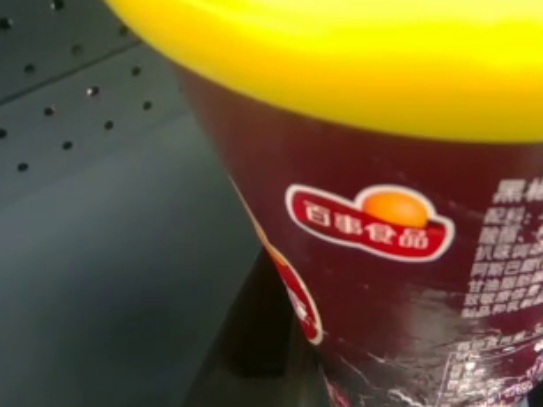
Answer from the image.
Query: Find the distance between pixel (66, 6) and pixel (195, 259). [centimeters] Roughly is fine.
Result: 13cm
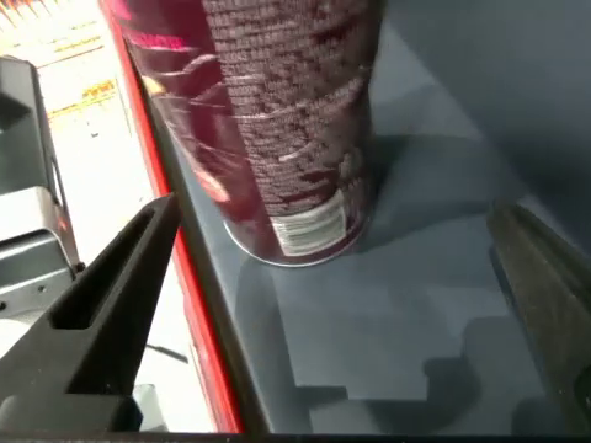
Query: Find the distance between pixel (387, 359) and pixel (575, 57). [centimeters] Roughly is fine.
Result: 21cm
